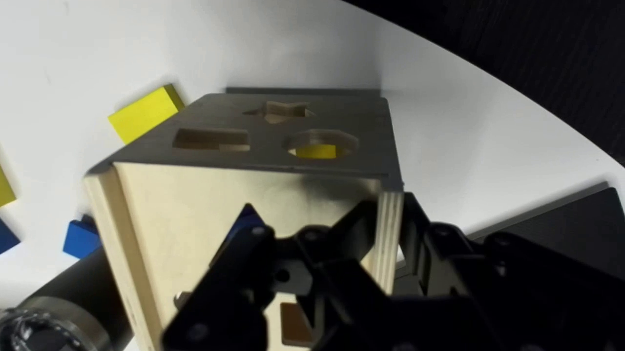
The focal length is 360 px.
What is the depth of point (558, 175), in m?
0.293
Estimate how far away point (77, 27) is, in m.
0.289
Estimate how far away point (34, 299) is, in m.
0.222
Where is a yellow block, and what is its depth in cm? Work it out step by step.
Location: (157, 106)
Edges: (116, 131), (177, 94)
Size in the image = sqrt((177 - 116)^2 + (131 - 94)^2) = 71 px
Physical size: about 6.2 cm
Depth = focal length * physical size / size in the image = 360 * 6.2 / 71 = 31.4 cm
